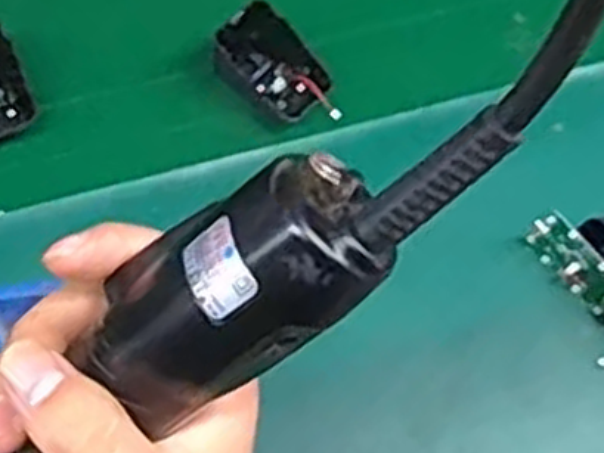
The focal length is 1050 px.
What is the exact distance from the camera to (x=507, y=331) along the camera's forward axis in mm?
595

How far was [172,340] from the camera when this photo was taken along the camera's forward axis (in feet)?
0.857

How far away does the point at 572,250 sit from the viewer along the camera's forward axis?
59.6 centimetres

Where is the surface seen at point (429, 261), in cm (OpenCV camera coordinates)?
(6.7, 2.0, 59.9)

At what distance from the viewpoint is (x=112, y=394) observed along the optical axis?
0.882 ft

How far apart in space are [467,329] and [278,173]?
1.202 ft

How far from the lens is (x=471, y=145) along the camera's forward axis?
0.219 metres

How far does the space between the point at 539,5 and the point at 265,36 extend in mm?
195

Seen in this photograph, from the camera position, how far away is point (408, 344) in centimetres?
58.3

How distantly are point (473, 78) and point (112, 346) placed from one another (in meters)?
0.457

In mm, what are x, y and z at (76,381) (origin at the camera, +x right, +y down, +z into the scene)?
(-58, 40, 264)

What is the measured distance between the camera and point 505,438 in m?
0.570

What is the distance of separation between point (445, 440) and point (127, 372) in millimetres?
327

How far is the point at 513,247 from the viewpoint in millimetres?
615

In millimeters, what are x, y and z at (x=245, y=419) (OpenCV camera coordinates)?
(-17, 56, 304)

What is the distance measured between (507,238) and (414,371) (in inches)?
3.81

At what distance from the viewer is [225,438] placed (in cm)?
29.8
